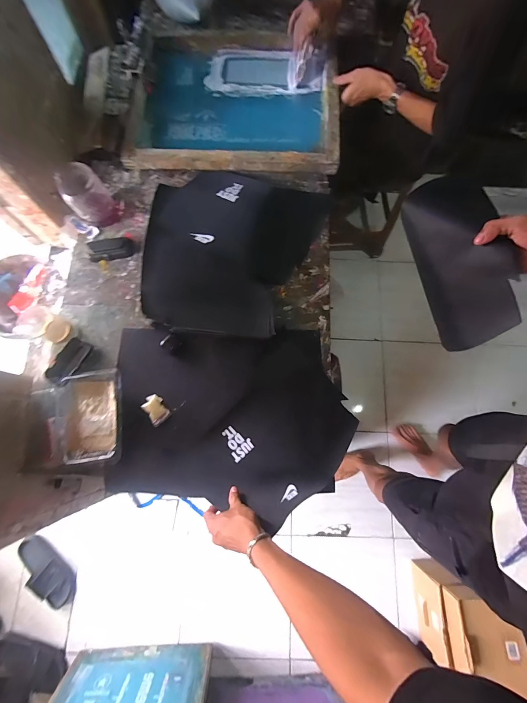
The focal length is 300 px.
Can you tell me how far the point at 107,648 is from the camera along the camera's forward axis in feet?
3.37

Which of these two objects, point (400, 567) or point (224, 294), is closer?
point (224, 294)

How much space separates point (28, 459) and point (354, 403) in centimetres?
107.7

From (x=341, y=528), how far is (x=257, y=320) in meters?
0.92

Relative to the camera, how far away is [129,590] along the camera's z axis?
1145mm

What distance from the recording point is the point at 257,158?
749 millimetres

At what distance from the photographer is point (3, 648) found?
1057 mm

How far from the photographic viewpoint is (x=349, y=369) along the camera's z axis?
1.31 metres

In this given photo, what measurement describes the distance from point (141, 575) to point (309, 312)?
1224 millimetres

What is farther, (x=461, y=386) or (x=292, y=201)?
(x=461, y=386)

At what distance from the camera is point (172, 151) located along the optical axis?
0.74 m

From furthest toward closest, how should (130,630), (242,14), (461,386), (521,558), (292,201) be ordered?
(461,386) → (130,630) → (242,14) → (292,201) → (521,558)

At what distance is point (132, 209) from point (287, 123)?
467mm

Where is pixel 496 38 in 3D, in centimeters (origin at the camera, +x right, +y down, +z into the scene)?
(76.9, -103.2, 100.5)

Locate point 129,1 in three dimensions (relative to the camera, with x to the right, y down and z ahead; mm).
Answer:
(-404, -1051, 918)

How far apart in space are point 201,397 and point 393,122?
0.88m

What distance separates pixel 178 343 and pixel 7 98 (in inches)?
23.26

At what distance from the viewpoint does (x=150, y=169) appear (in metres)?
0.78

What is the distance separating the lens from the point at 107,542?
1213mm

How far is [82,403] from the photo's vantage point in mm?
636

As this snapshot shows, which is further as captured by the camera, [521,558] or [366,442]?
[366,442]

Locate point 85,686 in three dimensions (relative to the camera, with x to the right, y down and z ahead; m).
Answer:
(-0.537, 1.006, 0.918)

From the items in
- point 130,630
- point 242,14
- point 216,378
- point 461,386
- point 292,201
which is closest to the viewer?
point 216,378
